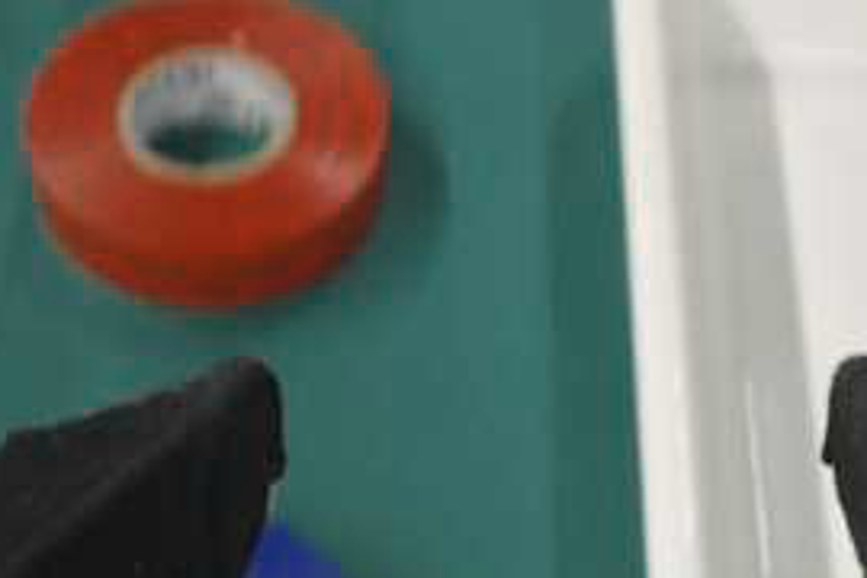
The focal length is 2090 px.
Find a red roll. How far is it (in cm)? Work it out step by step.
Position in the image: (207, 126)
Edge pixels: (27, 147), (386, 147)
Span in the image = 386 − 27 = 359 px
Physical span ≈ 7.2 cm
Distance = focal length × physical span ÷ span in the image = 2090 × 7.2 ÷ 359 = 41.9 cm
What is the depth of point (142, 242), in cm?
40.9
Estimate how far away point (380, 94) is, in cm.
43.9
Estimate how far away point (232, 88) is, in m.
0.446
